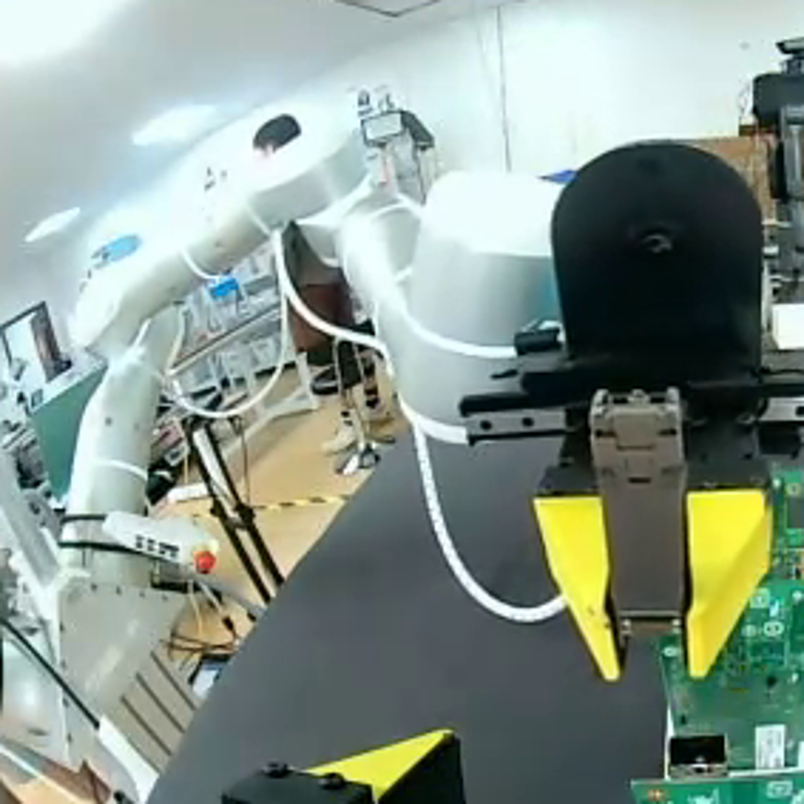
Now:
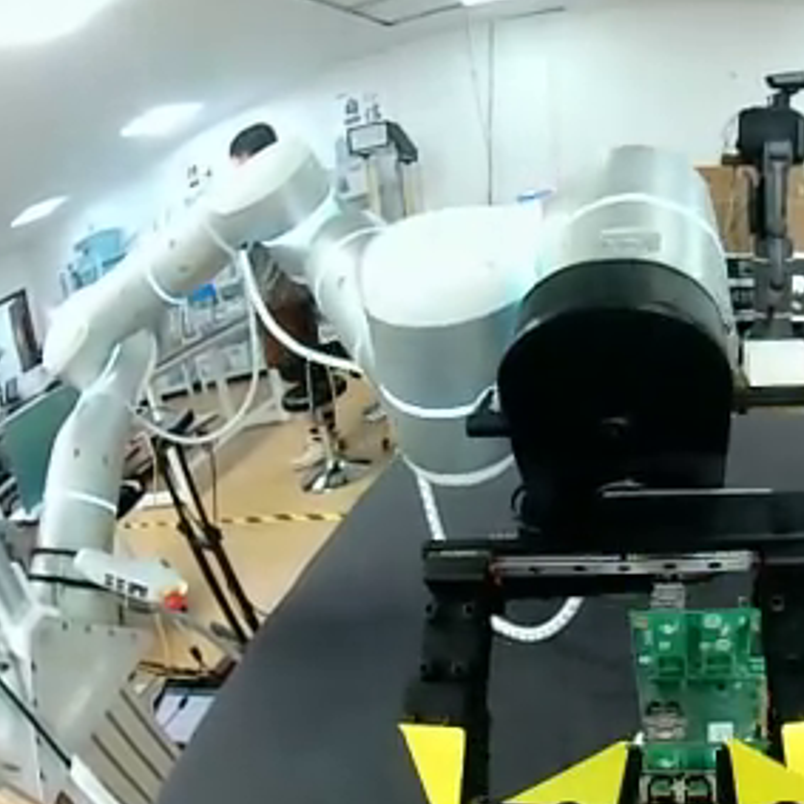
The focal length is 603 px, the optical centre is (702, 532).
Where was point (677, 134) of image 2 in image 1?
[691, 111]
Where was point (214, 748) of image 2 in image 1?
[240, 686]
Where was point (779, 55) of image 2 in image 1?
[788, 22]
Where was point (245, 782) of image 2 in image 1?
[270, 715]
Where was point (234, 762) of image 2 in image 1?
[260, 697]
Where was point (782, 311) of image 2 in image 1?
out of view
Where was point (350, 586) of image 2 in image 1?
[382, 526]
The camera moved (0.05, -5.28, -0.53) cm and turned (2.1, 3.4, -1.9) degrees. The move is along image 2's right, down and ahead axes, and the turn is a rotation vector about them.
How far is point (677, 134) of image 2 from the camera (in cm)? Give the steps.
In image 1: (691, 111)
Lens distortion: too large to triangulate
Estimated depth ≈ 318.5 cm
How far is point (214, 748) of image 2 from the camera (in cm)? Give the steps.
In image 1: (240, 686)
Lens distortion: too large to triangulate
Estimated depth ≈ 34.9 cm
